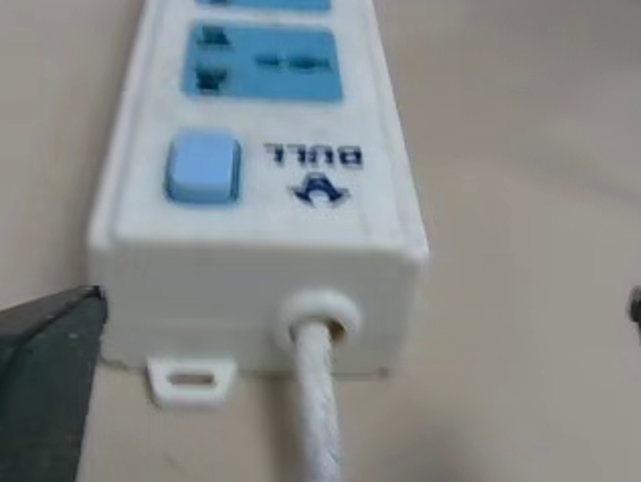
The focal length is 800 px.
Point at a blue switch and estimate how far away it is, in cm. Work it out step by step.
Location: (203, 167)
Edges: (166, 167), (239, 167)
Size in pixels = 239 - 166 = 73 px
Actual size: about 1.2 cm
Depth = focal length * actual size / size in pixels = 800 * 1.2 / 73 = 13.2 cm
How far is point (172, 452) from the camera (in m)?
0.139
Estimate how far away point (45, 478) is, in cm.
7.9
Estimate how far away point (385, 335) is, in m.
0.146
